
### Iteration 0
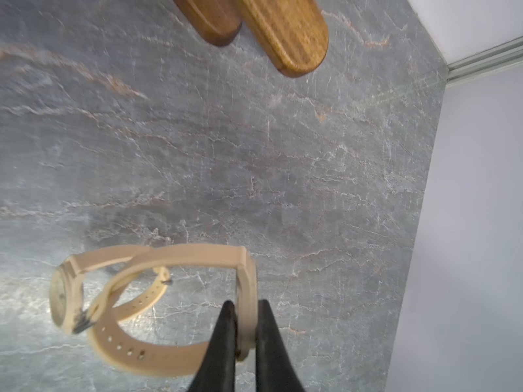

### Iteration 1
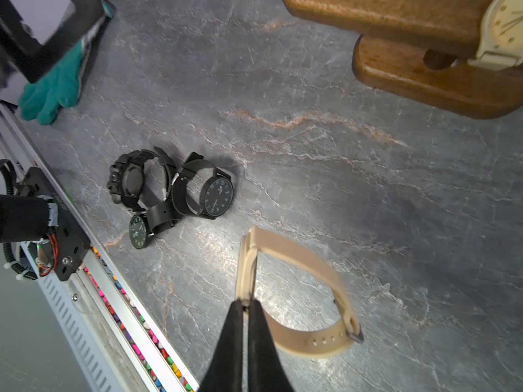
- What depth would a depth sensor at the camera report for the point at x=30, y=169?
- 13.5 inches
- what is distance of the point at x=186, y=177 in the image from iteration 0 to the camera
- 8.2 inches
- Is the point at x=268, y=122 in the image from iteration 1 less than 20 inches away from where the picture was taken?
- yes
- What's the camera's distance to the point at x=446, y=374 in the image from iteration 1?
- 7.0 inches
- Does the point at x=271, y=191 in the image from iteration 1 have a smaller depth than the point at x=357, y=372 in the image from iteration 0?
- yes
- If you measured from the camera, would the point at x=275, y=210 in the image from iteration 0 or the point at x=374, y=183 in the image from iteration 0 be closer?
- the point at x=275, y=210 in the image from iteration 0
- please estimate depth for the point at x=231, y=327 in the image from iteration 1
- 3.1 inches
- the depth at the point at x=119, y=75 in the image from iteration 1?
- 12.3 inches
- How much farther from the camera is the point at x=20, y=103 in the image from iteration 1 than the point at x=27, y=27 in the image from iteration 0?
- 7.8 inches
